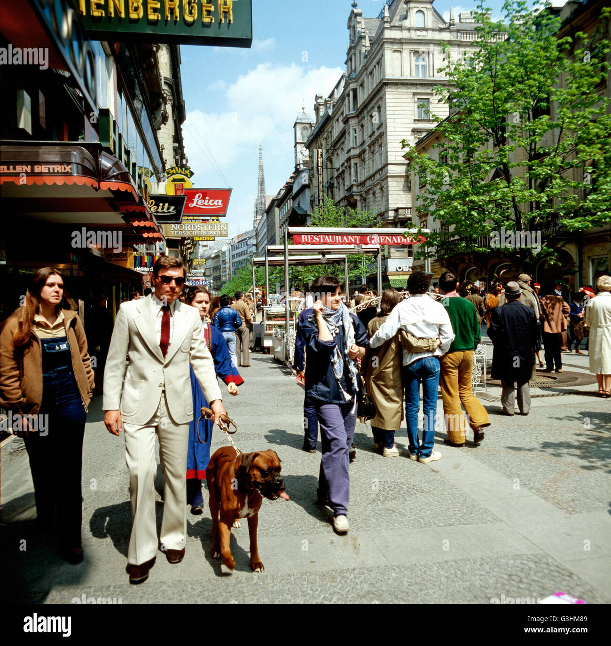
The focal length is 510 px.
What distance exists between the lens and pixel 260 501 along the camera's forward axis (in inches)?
129

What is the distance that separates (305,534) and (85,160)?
4563 mm

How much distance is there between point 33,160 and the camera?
5445 millimetres

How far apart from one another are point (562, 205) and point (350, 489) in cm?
826

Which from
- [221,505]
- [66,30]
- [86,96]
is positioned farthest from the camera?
[86,96]

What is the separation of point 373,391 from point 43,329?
3.52 metres

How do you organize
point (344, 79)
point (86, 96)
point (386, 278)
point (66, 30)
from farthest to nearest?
point (344, 79)
point (386, 278)
point (86, 96)
point (66, 30)

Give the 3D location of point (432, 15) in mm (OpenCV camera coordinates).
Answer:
(12069, -29332, 49000)

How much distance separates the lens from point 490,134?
432 inches

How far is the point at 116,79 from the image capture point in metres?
14.8

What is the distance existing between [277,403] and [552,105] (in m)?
24.0

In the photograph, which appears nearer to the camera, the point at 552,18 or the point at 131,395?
the point at 131,395

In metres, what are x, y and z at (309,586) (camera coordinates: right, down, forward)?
(0.02, 1.60, 3.12)

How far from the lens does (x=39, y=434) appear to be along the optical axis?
361cm

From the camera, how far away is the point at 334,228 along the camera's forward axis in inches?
474

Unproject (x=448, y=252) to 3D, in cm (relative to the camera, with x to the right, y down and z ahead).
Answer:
(319, -158, 1145)

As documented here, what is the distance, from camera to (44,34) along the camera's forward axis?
20.7 ft

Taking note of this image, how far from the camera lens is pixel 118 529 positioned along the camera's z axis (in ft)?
13.1

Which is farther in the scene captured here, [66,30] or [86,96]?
[86,96]

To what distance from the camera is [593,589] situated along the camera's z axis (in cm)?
303

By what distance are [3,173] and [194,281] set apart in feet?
111

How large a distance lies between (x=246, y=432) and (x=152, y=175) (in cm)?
2124

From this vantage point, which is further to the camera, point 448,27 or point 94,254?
point 448,27
